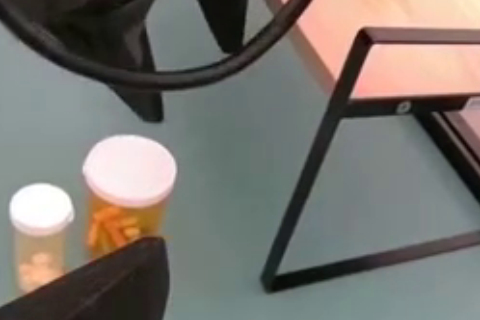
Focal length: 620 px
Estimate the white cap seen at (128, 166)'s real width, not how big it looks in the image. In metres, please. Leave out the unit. 0.045
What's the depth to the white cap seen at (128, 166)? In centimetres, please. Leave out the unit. 31.5
